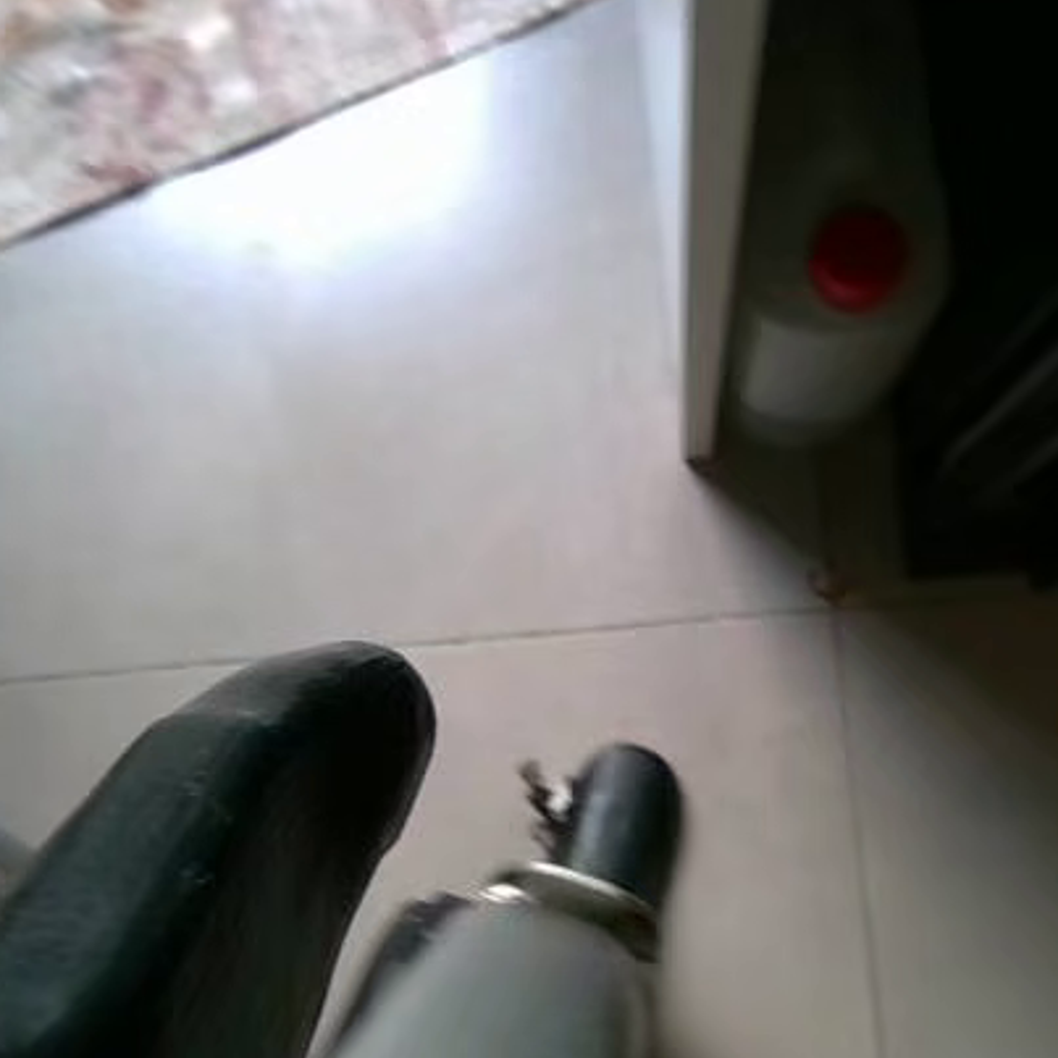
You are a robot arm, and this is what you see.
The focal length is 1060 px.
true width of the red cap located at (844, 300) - 4.6 cm.
